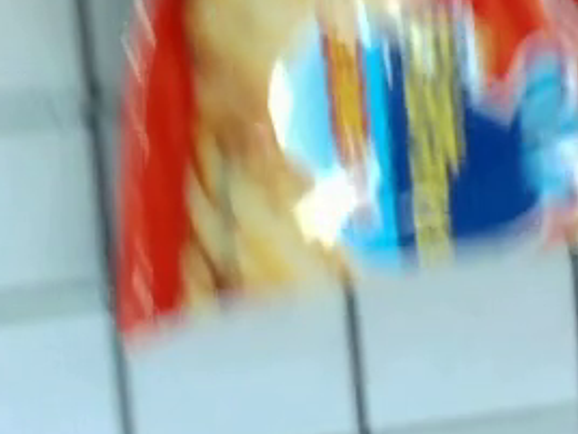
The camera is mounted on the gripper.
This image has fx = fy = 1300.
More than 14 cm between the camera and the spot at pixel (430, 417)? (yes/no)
yes
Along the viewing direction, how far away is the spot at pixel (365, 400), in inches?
10.7 in
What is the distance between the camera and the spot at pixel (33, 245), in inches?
10.2 in
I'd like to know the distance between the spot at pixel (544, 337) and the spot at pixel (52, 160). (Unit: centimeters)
10.9 cm
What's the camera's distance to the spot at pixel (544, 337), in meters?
0.278 m
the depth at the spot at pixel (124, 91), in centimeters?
26.0 cm
